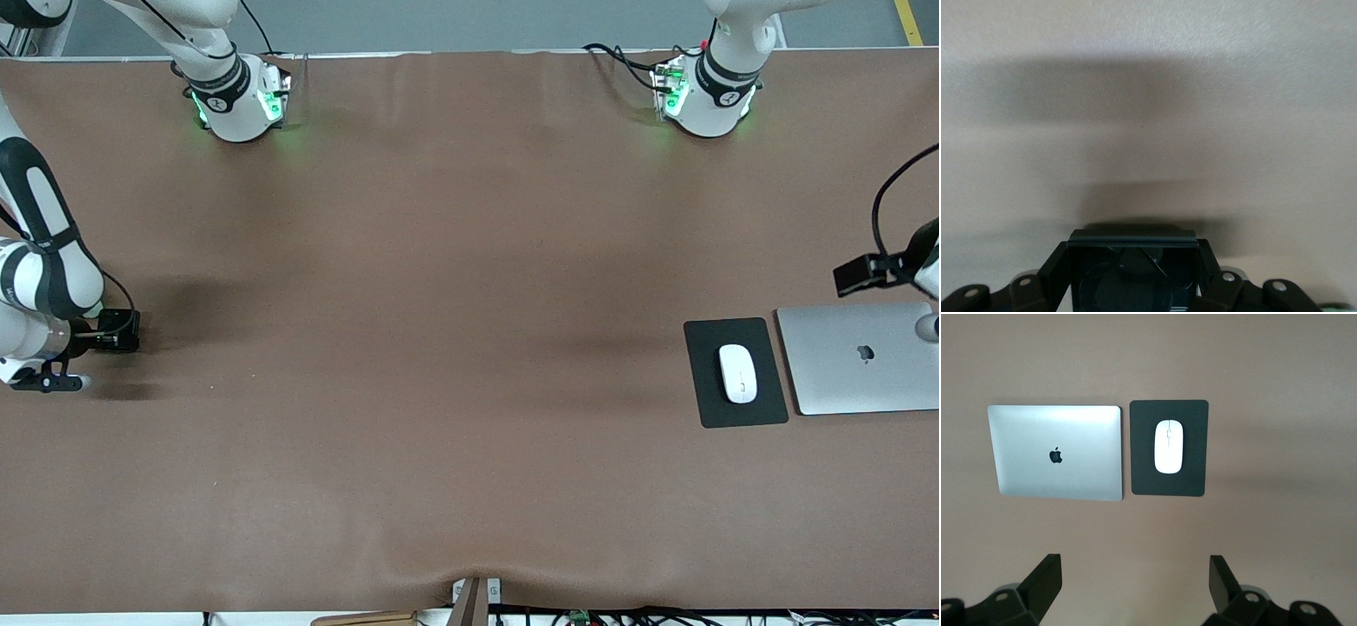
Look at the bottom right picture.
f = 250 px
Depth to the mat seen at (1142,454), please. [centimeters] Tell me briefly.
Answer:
The estimated depth of the mat seen at (1142,454) from the camera is 55.2 centimeters.
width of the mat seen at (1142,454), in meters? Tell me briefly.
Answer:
Width-wise, the mat seen at (1142,454) comes in at 0.163 meters.
